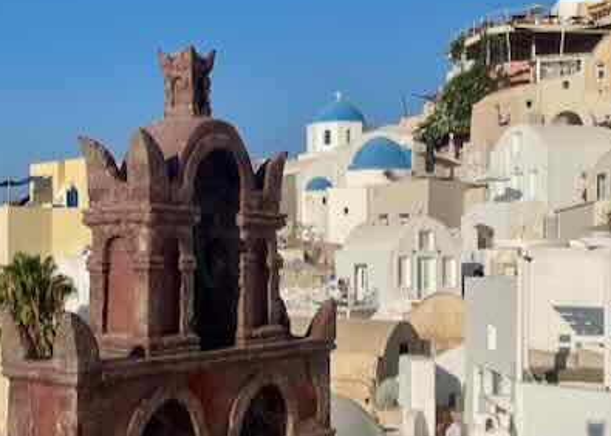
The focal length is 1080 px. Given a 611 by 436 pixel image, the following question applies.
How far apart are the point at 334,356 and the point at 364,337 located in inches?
50.7

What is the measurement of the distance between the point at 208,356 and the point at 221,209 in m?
1.69

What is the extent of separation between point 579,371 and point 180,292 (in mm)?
15799

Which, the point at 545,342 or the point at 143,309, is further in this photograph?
the point at 545,342

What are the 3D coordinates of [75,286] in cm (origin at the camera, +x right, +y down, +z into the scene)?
(-772, 230, 3553)

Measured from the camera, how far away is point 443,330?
35693mm

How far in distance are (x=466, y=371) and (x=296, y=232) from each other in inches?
1424

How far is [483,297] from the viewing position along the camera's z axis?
25.4 m

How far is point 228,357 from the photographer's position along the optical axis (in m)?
10.5

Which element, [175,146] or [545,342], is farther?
[545,342]

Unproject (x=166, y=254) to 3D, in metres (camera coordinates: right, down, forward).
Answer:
(-1.30, 0.34, 10.00)

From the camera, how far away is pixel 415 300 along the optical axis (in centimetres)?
3946

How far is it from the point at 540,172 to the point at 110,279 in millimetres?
36077

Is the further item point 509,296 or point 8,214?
point 8,214

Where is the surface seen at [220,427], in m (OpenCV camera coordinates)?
(-0.82, 2.03, 10.36)

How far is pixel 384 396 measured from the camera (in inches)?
1207

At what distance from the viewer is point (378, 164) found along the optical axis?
201ft

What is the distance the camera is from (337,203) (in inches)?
2333

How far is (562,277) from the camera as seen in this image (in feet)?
92.0

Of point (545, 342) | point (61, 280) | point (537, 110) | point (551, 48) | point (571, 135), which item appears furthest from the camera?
point (551, 48)

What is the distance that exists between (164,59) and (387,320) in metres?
25.0

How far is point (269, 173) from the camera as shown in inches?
445

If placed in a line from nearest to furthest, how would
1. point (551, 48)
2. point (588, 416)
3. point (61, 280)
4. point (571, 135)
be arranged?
1. point (588, 416)
2. point (61, 280)
3. point (571, 135)
4. point (551, 48)
